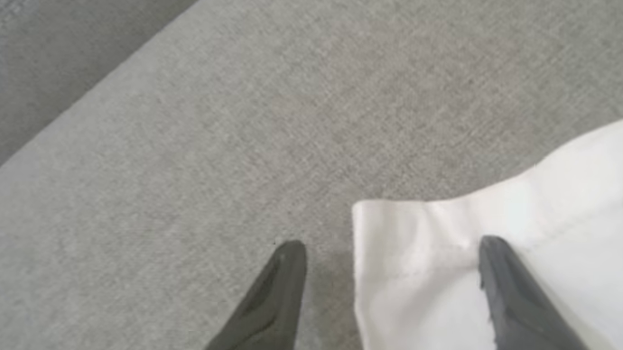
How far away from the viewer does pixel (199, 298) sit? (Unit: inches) around 4.6 in
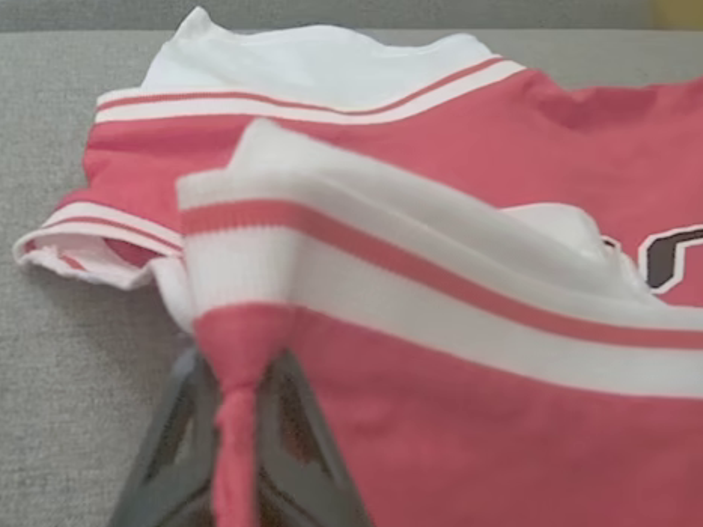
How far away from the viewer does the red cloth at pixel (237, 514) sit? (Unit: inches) around 3.0 in
